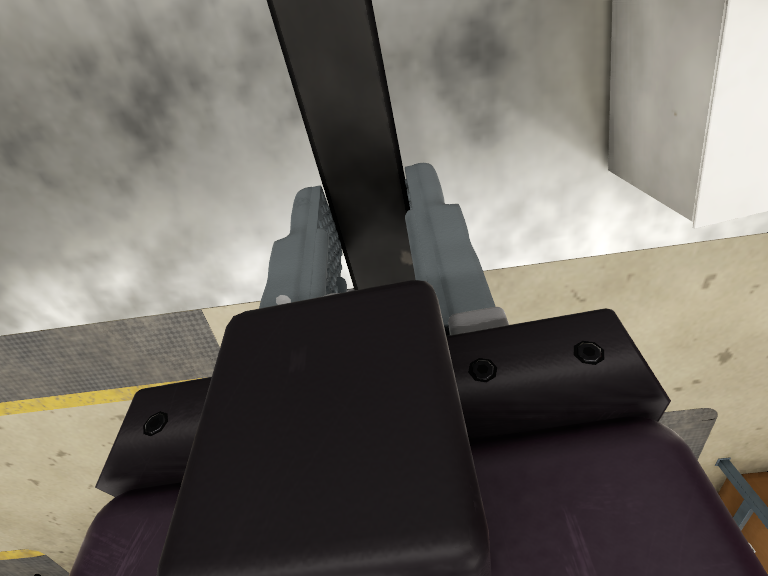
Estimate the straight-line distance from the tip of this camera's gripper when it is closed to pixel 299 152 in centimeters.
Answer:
13.3

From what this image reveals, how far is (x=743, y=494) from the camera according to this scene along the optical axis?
2177 millimetres

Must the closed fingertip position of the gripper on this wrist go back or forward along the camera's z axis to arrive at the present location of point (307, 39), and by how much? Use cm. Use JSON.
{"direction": "back", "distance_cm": 3.4}

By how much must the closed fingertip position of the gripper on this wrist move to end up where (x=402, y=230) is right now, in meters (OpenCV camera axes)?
(0.012, 0.009, 0.000)

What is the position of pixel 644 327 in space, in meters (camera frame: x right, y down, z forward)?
(1.158, 0.176, 1.780)

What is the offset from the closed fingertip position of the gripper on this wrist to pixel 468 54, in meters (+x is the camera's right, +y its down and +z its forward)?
(0.055, -0.105, 0.080)

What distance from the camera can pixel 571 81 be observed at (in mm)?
243

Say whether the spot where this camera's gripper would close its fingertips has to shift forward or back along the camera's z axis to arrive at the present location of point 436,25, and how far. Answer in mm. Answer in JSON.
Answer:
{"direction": "forward", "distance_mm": 72}

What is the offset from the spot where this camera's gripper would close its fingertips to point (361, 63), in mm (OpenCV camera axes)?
(-2, -38, -31)

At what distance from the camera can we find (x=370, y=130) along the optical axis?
135 millimetres

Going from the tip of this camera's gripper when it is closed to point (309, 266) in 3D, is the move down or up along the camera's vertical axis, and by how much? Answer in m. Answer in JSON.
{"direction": "down", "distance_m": 0.025}

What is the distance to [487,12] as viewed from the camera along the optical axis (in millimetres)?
224

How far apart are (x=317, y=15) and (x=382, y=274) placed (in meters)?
0.091

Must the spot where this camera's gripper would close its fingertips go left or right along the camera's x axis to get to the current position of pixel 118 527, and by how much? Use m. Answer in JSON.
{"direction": "left", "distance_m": 0.036}

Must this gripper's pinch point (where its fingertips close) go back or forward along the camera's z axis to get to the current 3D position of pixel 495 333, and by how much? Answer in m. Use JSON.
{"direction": "back", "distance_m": 0.081}

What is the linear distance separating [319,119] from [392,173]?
30 mm

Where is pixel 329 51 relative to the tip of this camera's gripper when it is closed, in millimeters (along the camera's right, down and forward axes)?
(-12, -41, -33)

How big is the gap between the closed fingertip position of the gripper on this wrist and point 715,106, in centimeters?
15.2

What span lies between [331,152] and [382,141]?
0.059ft

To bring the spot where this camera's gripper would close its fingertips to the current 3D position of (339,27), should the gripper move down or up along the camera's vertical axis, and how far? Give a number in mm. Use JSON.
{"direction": "up", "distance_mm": 46}
